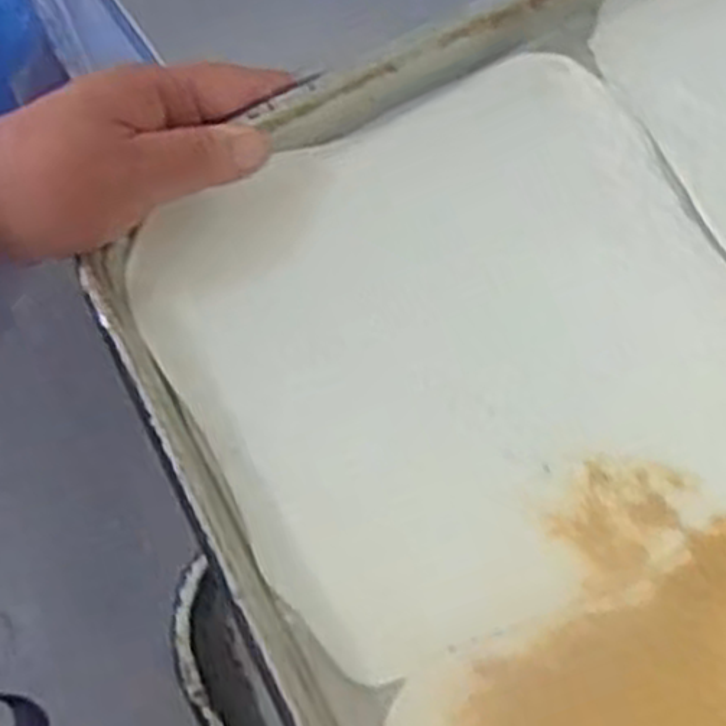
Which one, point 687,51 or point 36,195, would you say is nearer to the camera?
point 36,195

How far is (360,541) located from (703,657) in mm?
110

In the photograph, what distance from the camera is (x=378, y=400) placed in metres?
0.39

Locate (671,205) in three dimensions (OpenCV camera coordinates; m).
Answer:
(0.112, -0.057, 0.401)

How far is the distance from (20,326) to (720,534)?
1.18m

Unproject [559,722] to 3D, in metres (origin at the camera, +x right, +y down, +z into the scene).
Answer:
(0.058, 0.105, 0.342)

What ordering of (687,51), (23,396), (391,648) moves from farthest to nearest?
(23,396)
(687,51)
(391,648)

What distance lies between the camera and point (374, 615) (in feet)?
1.17

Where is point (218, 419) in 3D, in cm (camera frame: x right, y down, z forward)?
(-4.9, 1.8, 38.3)

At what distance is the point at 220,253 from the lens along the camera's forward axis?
1.351 ft

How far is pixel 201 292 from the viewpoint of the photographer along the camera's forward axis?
404mm

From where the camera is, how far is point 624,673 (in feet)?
1.13

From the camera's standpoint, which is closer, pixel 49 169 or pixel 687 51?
pixel 49 169

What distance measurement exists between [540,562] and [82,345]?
1.13m

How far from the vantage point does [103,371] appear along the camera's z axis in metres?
1.42

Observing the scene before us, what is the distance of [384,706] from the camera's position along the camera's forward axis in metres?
0.34

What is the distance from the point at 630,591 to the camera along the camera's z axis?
355mm

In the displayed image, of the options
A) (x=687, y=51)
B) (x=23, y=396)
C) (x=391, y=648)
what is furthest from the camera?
(x=23, y=396)

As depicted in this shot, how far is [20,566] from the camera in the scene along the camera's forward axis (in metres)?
1.41

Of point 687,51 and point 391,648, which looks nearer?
point 391,648

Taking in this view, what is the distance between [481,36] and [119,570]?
1099mm

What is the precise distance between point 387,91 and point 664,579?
20.1 cm

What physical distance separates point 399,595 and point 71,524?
3.698 ft
